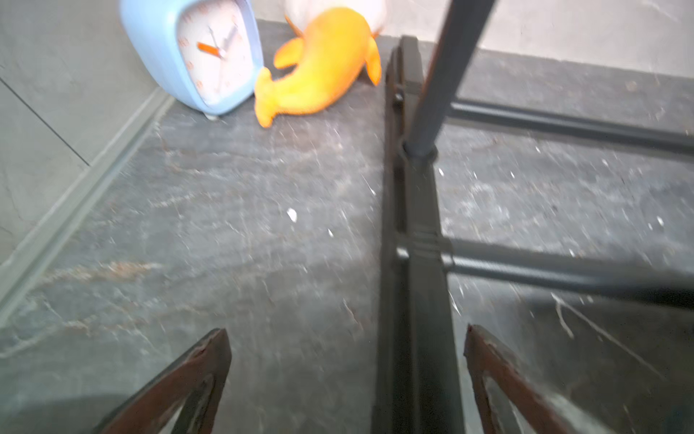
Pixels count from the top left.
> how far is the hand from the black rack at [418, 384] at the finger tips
1.5 inches
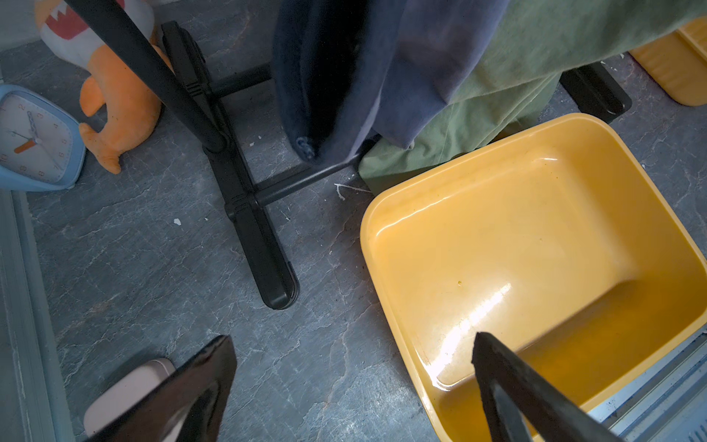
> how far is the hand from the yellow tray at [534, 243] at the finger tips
13.3 inches
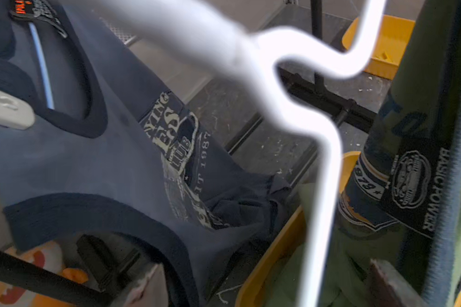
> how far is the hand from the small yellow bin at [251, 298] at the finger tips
17.6 inches
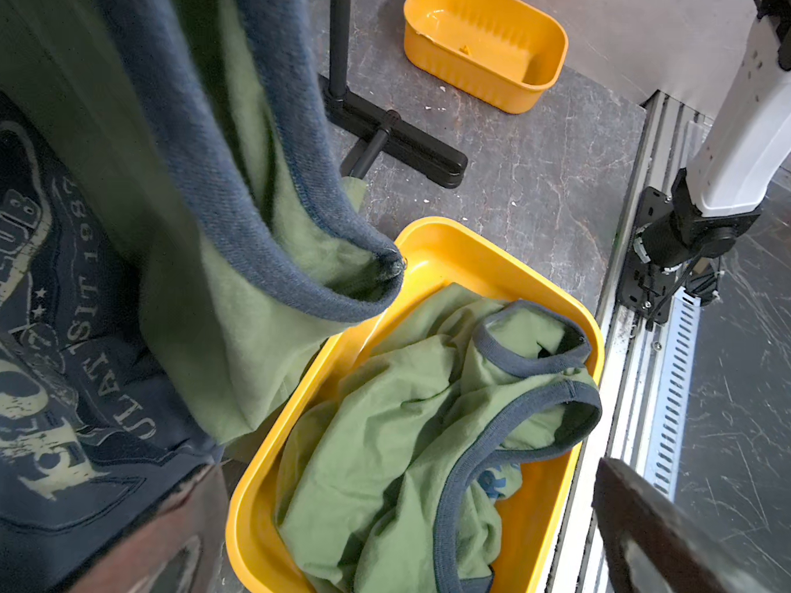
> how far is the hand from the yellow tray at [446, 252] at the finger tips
14.7 inches
